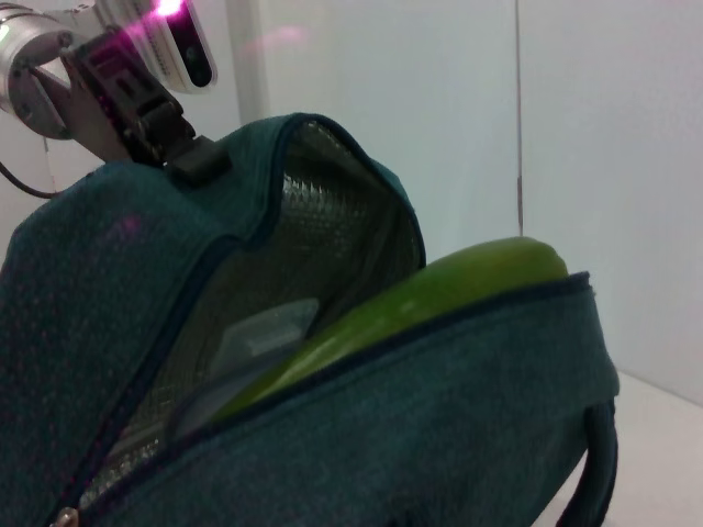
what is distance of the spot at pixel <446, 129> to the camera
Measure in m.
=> 0.623
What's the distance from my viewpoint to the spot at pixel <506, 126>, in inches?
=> 21.6
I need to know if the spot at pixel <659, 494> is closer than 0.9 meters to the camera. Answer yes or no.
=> yes
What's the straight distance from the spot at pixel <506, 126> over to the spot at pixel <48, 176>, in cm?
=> 97.7
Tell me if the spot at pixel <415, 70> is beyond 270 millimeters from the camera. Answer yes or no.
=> yes
